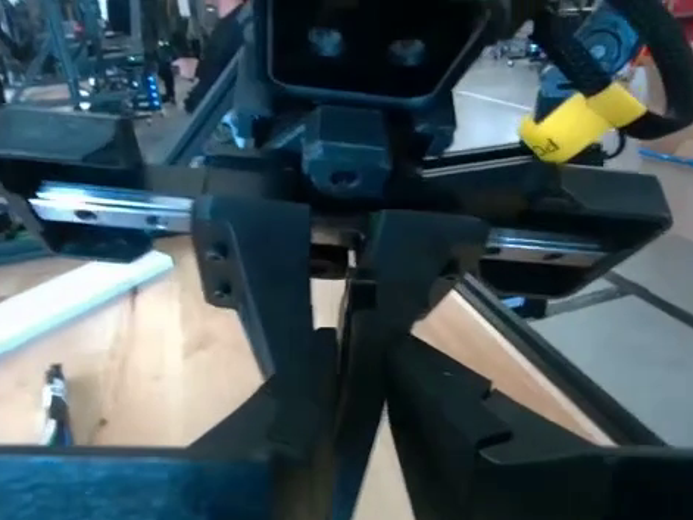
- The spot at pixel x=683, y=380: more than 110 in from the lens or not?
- No.
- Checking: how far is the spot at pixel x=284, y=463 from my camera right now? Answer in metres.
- Depth: 0.034 m.
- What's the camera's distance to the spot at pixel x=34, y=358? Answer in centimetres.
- Looks like 27.9 cm.
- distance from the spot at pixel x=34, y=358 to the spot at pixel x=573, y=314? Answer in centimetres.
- Around 183.2 cm.
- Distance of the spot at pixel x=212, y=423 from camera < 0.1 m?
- No.
